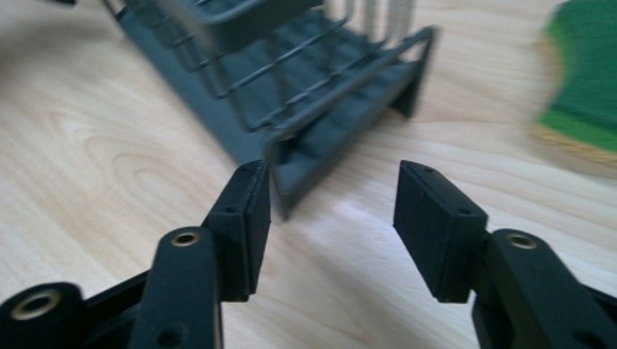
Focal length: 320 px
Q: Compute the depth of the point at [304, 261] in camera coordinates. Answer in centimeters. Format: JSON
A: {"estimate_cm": 14.5}
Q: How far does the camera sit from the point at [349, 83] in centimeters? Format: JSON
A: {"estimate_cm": 12.3}
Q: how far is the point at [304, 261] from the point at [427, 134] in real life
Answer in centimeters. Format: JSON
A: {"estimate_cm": 9.5}
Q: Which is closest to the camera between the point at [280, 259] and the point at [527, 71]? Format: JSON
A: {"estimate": "point at [280, 259]"}
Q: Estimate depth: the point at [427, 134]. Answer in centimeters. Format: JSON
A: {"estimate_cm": 17.3}
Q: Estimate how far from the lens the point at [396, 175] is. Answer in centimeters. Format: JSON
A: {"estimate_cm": 16.2}
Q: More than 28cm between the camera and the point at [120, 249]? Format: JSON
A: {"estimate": false}
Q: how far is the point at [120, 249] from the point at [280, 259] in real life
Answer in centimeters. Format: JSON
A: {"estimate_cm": 8.3}
